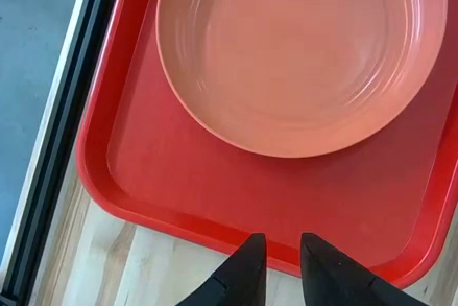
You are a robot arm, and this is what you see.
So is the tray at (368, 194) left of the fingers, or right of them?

Right

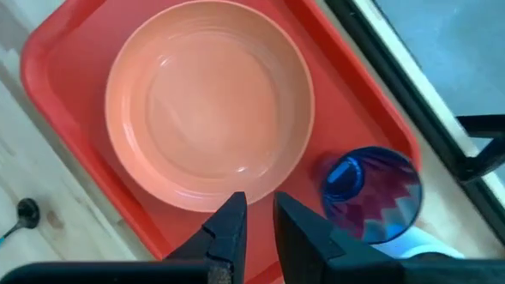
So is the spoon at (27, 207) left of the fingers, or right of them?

Left

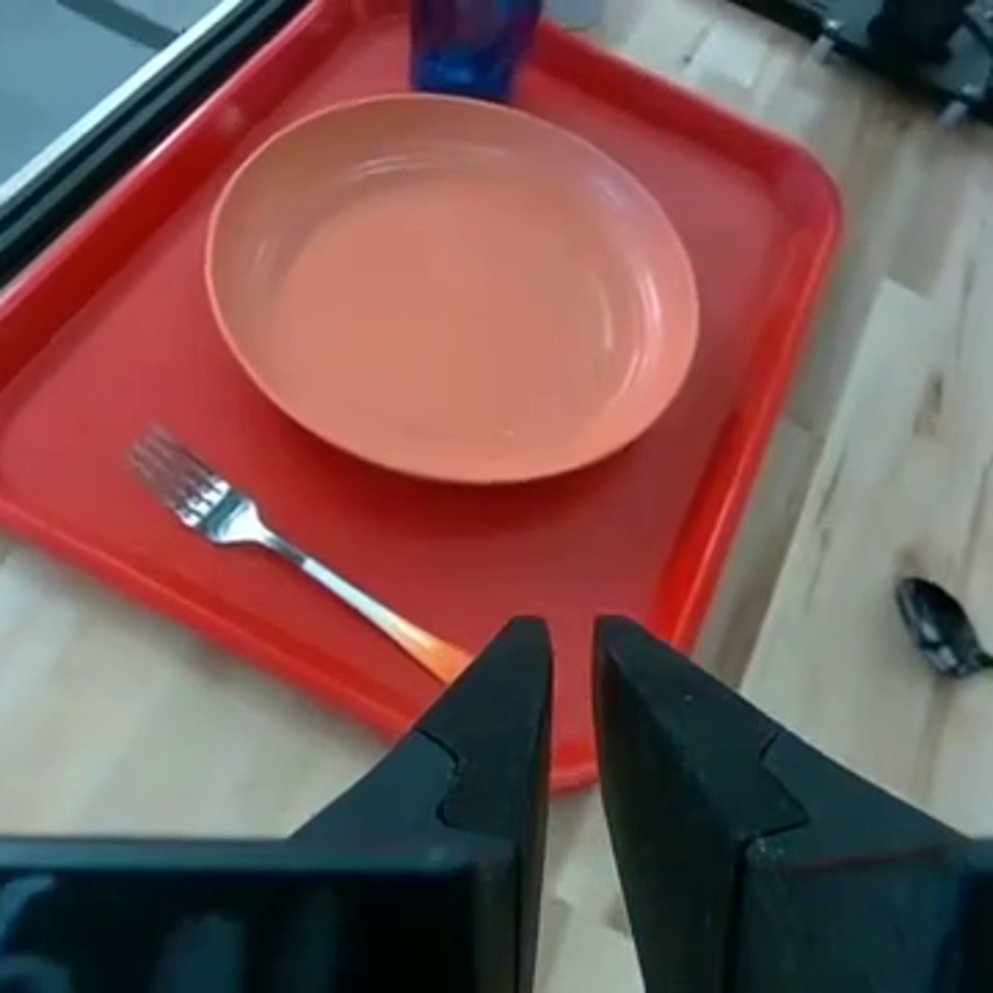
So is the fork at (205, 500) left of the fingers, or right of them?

Left

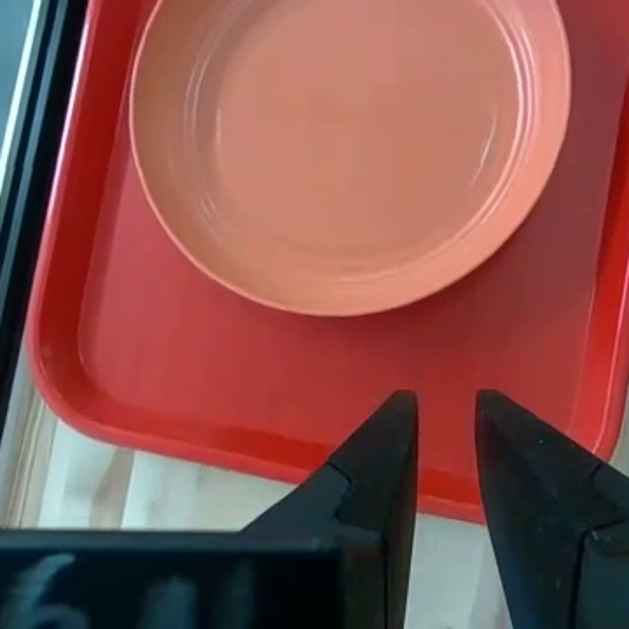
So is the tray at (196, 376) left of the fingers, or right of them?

Left

